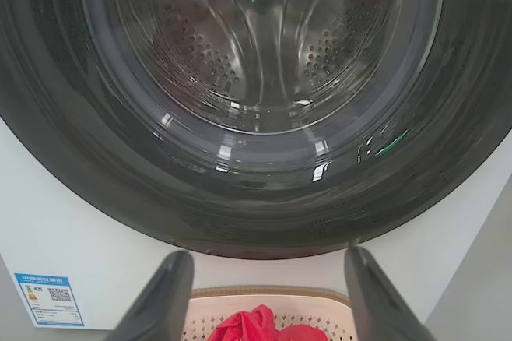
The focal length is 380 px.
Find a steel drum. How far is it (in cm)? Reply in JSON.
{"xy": [257, 54], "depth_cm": 38.7}
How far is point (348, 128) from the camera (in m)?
0.420
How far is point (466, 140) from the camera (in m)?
0.370
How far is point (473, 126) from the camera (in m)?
0.362
